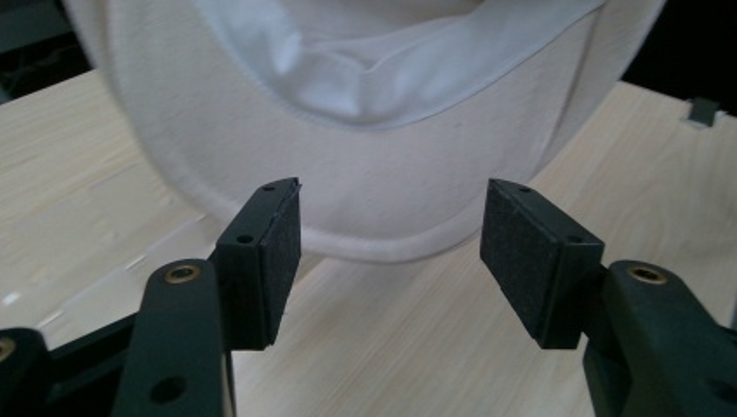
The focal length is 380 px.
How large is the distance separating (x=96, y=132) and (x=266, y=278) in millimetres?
371

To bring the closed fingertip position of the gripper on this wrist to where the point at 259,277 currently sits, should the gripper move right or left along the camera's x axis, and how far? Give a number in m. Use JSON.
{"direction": "left", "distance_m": 0.031}

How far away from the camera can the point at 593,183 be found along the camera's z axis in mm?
305

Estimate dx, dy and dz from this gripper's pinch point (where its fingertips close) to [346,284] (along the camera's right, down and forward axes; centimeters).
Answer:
(-2.4, 4.7, 13.6)

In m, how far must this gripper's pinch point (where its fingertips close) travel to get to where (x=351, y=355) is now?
0.14

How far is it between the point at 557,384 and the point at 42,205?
14.97 inches

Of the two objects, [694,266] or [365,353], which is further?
[694,266]

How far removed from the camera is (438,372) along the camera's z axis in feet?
0.69

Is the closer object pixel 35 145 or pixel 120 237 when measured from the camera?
pixel 120 237

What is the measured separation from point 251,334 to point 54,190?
12.75 inches

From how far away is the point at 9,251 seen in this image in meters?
0.20

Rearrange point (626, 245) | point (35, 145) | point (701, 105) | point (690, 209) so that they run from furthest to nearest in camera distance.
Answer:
point (701, 105), point (35, 145), point (690, 209), point (626, 245)

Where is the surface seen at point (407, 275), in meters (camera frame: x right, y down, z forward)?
(0.026, 0.044, 0.251)

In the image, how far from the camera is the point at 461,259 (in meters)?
0.26

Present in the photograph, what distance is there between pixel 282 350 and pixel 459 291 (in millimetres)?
115

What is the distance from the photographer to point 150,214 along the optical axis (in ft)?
0.82

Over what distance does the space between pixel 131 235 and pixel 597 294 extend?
264 mm

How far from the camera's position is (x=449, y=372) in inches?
8.27

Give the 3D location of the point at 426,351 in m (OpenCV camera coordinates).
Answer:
(0.033, 0.083, 0.218)

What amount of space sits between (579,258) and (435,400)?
15.8 centimetres

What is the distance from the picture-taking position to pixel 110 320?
8.97 inches

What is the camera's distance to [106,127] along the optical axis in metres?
0.35

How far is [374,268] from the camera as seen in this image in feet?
0.84

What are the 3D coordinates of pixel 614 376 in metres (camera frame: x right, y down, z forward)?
(0.043, 0.029, 0.065)

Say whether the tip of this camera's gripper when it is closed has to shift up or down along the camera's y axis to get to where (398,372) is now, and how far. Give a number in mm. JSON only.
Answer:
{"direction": "down", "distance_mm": 90}

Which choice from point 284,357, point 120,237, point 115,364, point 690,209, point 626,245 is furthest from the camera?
point 690,209

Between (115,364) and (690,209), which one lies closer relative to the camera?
(115,364)
